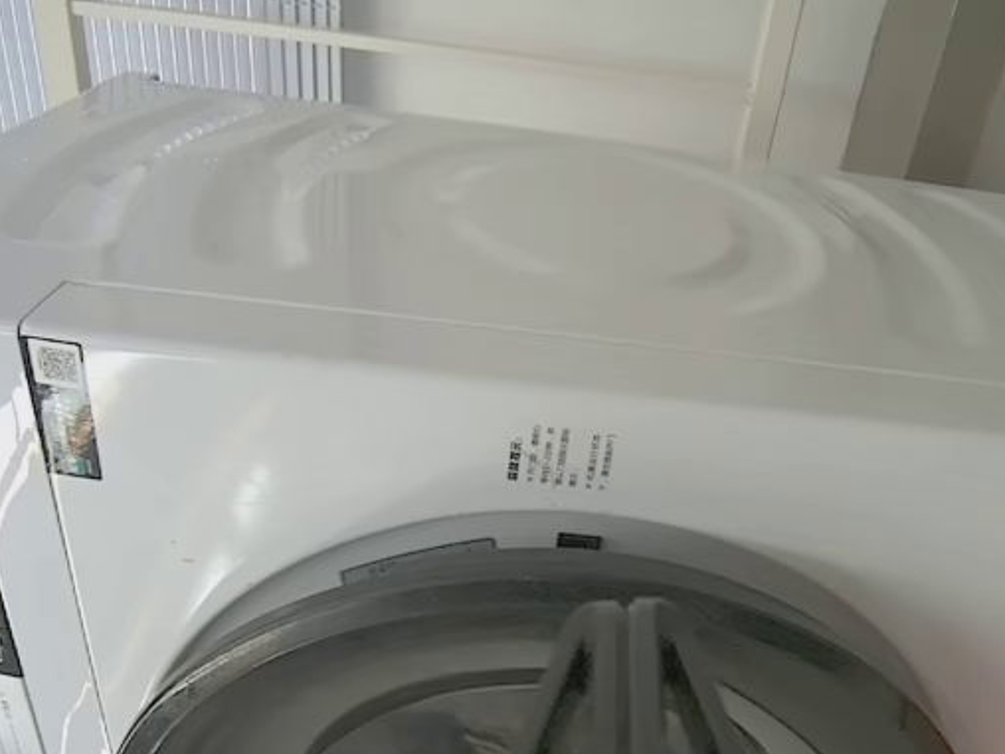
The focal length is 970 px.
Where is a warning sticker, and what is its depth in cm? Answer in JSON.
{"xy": [558, 458], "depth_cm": 41.5}
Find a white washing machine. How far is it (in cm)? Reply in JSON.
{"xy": [285, 388], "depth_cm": 39.5}
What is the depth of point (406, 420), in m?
0.40
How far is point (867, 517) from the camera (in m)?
0.43
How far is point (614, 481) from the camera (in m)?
0.42
